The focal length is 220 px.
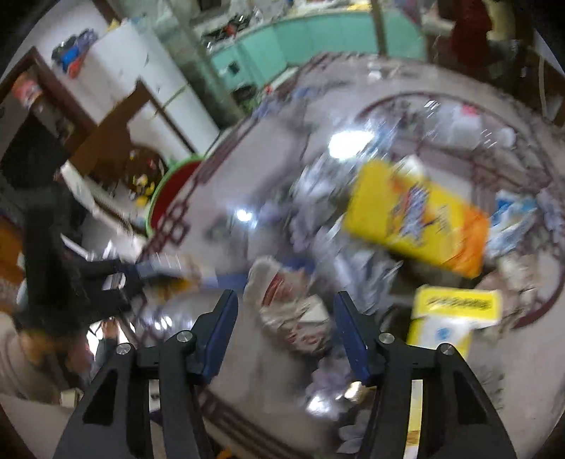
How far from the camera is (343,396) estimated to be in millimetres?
153

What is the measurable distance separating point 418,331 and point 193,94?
199.6cm

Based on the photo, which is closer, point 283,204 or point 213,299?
point 213,299

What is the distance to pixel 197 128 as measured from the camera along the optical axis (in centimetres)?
159.5

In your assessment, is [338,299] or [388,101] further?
[388,101]

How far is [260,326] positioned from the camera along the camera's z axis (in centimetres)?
20.8

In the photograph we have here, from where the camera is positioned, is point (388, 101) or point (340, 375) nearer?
point (340, 375)

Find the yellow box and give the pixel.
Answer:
(417,219)

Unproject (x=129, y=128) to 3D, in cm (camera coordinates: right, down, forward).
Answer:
(-50.2, -36.0, 51.0)

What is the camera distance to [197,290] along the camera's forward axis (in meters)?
0.25

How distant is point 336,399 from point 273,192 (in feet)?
0.81

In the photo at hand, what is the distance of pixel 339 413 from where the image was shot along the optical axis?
0.477 feet

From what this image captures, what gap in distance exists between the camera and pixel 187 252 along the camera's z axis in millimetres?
283

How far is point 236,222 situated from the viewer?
276mm

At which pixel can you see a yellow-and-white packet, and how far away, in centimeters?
(456, 311), 11.4 centimeters

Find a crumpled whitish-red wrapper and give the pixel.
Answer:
(290,300)

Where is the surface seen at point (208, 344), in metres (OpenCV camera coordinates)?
(-0.029, 0.041, 0.074)

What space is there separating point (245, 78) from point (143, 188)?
6.117 ft

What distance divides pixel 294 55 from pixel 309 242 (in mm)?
2949

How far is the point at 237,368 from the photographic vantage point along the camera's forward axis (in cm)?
19.3
